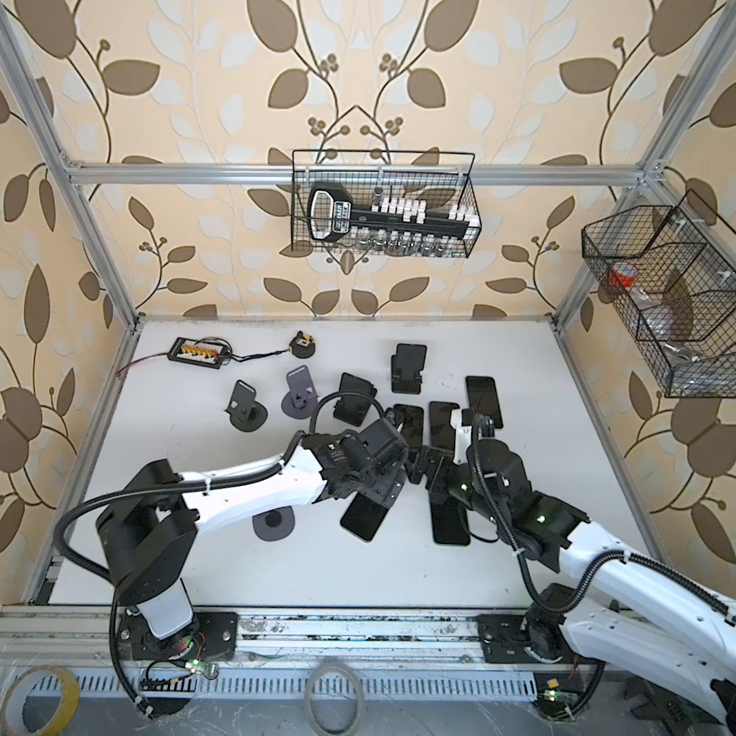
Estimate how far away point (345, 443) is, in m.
0.645
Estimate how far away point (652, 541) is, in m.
0.900
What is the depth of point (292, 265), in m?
1.135
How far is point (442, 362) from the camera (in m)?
1.146
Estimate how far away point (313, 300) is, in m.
1.227
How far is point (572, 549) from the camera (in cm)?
53.8
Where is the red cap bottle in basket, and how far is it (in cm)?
(624, 273), 89.5 cm
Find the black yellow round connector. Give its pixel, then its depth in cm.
(300, 340), 114.4 cm
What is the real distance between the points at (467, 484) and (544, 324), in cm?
74.0
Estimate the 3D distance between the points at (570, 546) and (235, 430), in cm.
68.2
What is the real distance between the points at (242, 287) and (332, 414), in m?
0.427
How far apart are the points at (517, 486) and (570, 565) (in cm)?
10.4
